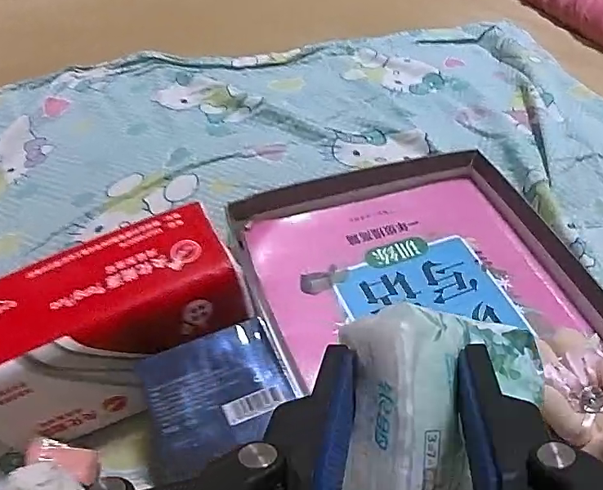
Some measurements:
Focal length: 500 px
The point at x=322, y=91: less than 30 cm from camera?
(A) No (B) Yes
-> (A) No
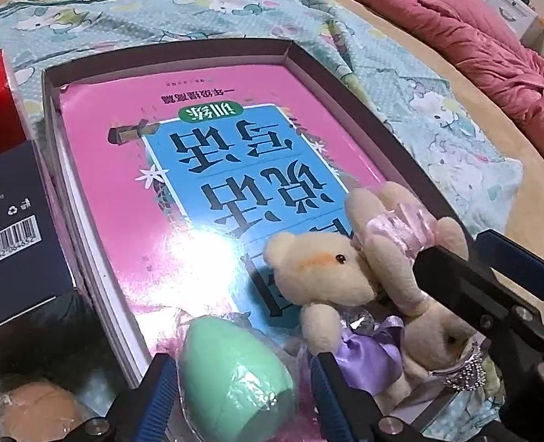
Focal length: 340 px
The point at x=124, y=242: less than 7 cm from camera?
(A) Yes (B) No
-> (B) No
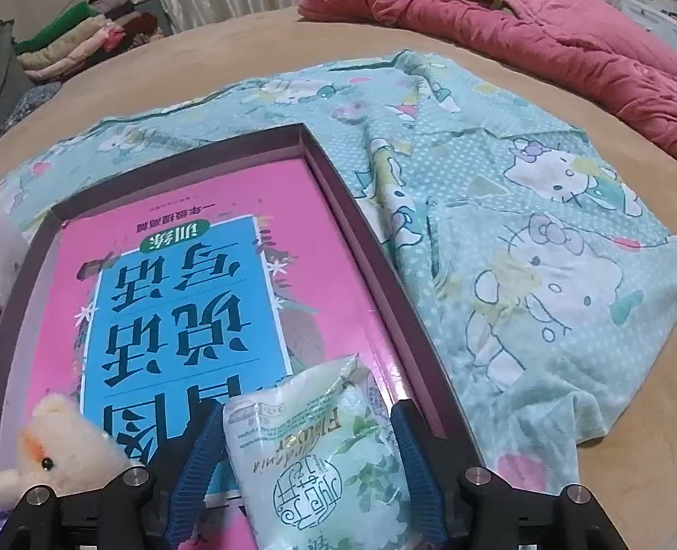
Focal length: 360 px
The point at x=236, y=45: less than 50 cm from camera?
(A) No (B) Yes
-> (A) No
